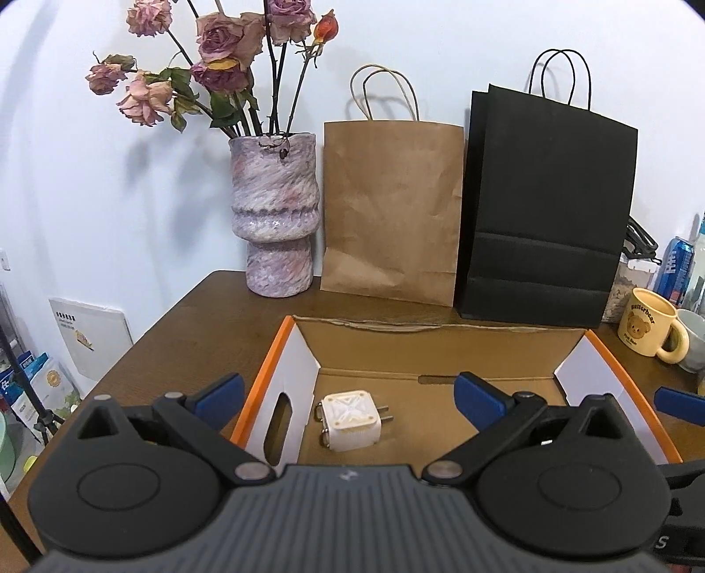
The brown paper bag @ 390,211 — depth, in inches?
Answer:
The distance from the camera to the brown paper bag @ 390,211 is 18.2 inches.
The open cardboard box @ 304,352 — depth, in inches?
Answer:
The distance from the camera to the open cardboard box @ 304,352 is 12.5 inches.
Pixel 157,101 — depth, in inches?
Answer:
The distance from the camera to pixel 157,101 is 11.7 inches.
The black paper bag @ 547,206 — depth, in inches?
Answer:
The distance from the camera to the black paper bag @ 547,206 is 14.9 inches.
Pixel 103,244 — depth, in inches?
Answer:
The distance from the camera to pixel 103,244 is 25.3 inches.
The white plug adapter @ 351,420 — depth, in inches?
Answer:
The distance from the camera to the white plug adapter @ 351,420 is 9.8 inches.
